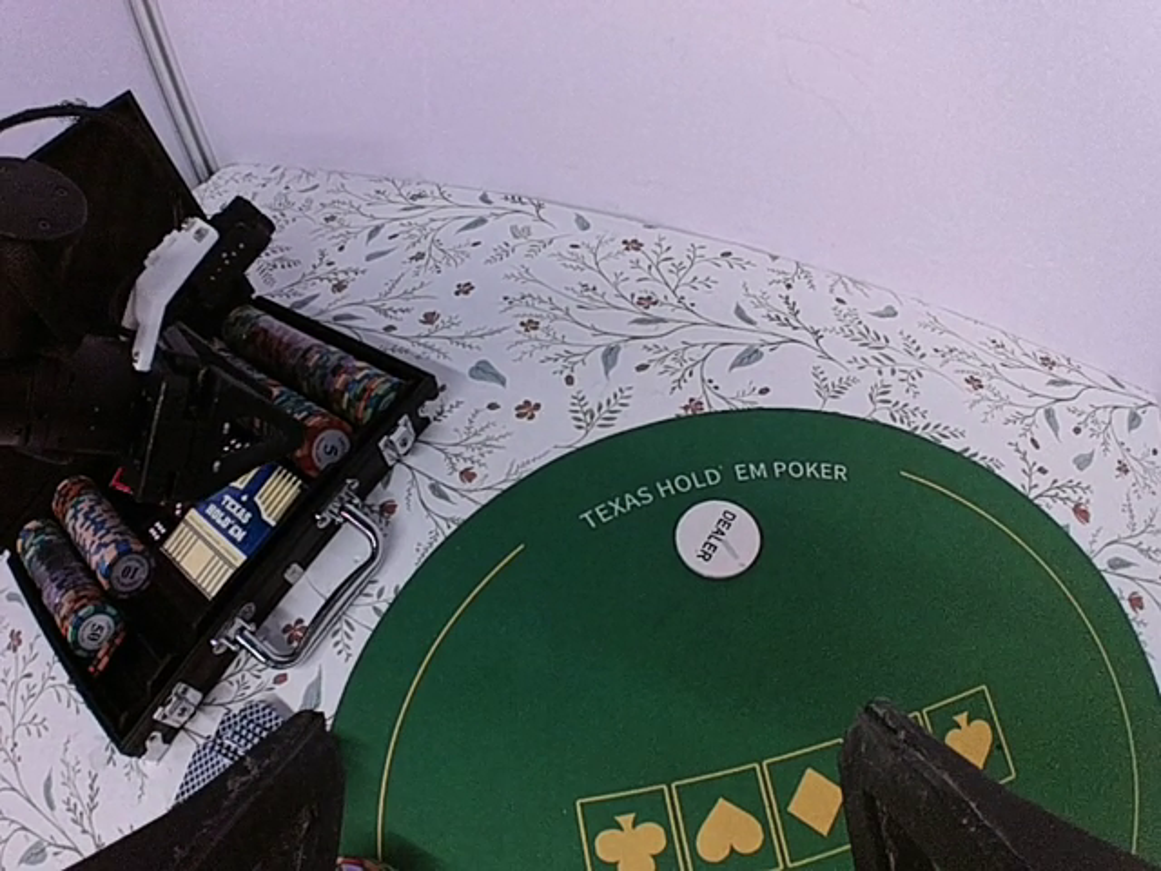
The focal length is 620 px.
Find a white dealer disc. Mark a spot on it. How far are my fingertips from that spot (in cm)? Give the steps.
Where the fingertips would meet: pixel (591, 748), depth: about 9.3 cm
White dealer disc: pixel (719, 536), depth: about 33.4 cm
Ahead = object depth - fingertip depth = 33.4 - 9.3 = 24.1 cm
Right of the fingertips: about 7.4 cm
Down from the fingertips: about 0.5 cm
Straight-line distance = sqrt(ahead^2 + right^2 + down^2) = sqrt(24.1^2 + 7.4^2 + 0.5^2) = 25.2 cm
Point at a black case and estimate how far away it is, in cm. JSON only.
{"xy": [155, 681], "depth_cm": 25.4}
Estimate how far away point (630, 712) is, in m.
0.279
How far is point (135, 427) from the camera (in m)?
0.237
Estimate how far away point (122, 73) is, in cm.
54.1
